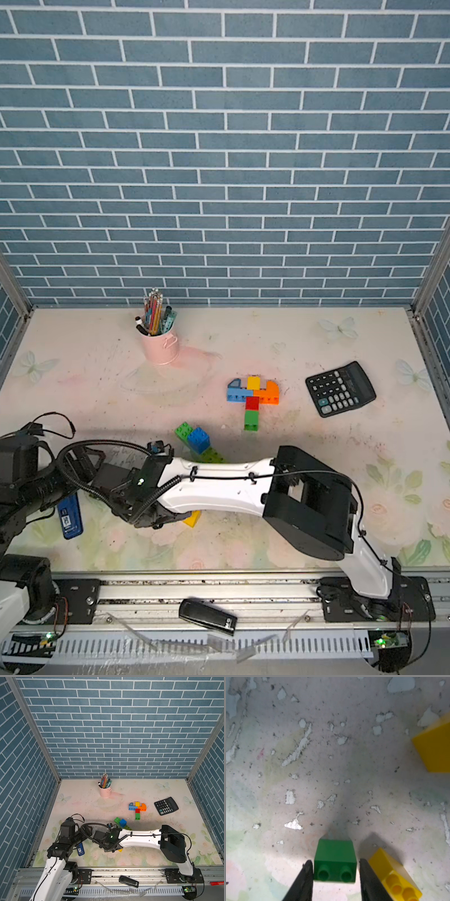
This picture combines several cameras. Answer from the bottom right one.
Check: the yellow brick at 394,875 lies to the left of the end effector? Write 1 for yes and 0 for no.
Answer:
0
